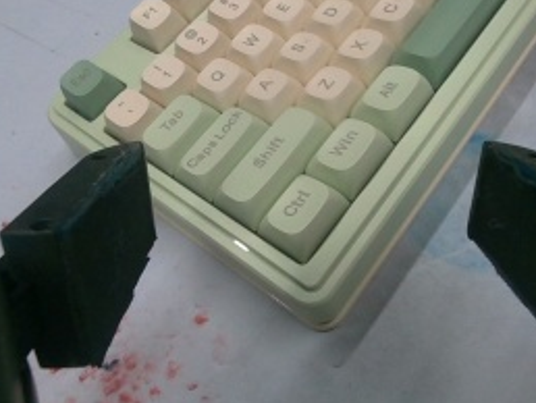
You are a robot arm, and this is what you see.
the Ctrl key near (302, 217) - width: 17 mm.
